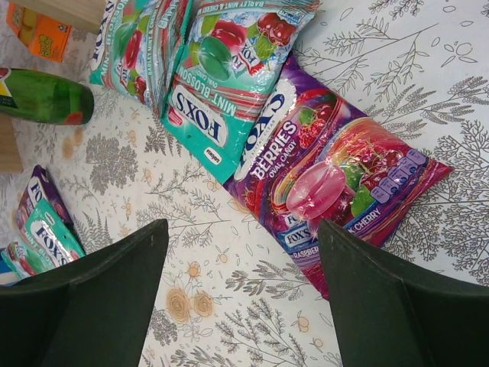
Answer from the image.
[request] Check the distance from my fingertips to the teal candy bag @ [240, 42].
(1) 98 mm (2) 173 mm
[reply] 2
[request] Side offset from my fingertips to the green bottle @ [36, 95]?
(1) right 267 mm (2) left 267 mm
[reply] 2
[request] the depth at the green bottle @ [36, 95]?
(1) 253 mm (2) 380 mm
[reply] 2
